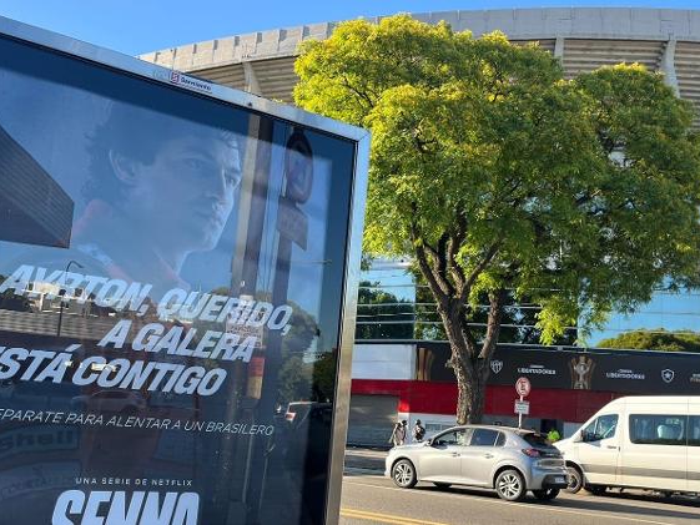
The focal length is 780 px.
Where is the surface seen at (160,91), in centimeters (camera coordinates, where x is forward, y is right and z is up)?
(316, -77, 69)

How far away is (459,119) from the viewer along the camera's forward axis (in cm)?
1769

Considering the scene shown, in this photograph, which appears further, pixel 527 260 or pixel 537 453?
pixel 527 260

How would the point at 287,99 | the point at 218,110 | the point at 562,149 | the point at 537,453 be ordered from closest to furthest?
the point at 218,110, the point at 537,453, the point at 562,149, the point at 287,99

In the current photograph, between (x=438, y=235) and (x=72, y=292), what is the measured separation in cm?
1673

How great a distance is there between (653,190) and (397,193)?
6.78m

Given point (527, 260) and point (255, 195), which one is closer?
point (255, 195)

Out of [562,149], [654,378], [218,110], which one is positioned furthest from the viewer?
[654,378]

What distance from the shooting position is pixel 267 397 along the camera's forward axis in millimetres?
3286

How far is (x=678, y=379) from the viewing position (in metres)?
30.2

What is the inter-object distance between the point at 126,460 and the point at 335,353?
1.01 metres

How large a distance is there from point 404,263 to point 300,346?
30.9 metres

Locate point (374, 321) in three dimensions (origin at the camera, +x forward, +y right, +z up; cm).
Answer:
(3549, 114, -268)

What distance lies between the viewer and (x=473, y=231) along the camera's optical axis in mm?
19350

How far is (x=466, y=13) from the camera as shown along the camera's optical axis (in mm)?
39204

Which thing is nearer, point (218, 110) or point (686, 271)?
point (218, 110)

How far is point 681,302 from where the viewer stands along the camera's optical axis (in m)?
31.1

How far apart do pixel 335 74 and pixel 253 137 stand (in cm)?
1681

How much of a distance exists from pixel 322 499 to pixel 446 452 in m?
12.6

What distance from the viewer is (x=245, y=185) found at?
3290 millimetres

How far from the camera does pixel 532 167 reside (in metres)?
18.6

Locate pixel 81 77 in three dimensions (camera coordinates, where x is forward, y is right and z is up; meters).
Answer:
(2.97, -1.02, 0.70)

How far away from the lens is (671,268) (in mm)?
21115
